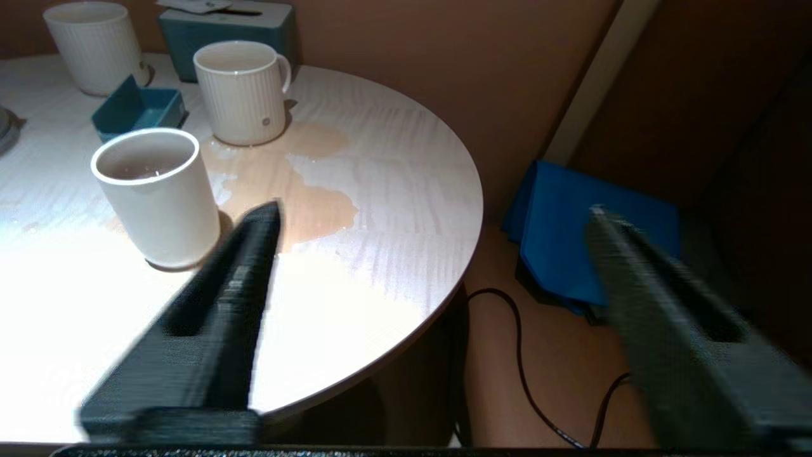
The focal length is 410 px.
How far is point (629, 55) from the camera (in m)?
0.65
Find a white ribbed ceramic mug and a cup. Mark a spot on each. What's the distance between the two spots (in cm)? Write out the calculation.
White ribbed ceramic mug: pixel (89, 24), depth ≈ 50.0 cm
Cup: pixel (238, 125), depth ≈ 47.4 cm
Offset across the image ≈ 23.8 cm
Depth offset = 50.0 − 47.4 = 2.6 cm
Straight-line distance = √(offset across the image² + depth offset²) = √(23.8² + 2.6²) = 23.9 cm
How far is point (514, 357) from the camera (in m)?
0.62
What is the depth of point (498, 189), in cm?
90.2
